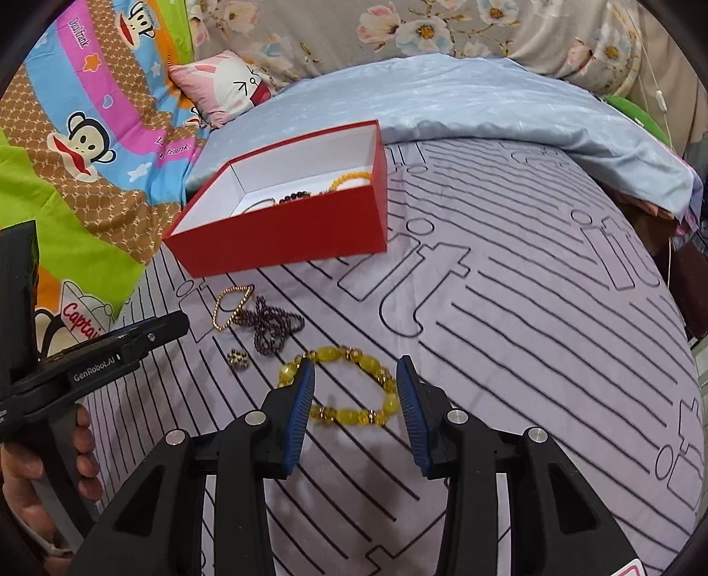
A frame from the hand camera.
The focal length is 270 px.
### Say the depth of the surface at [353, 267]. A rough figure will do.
Maybe 231 mm.

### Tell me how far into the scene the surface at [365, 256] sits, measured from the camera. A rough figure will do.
About 235 mm from the camera.

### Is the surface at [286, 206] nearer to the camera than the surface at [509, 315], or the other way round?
The closer one is the surface at [509, 315].

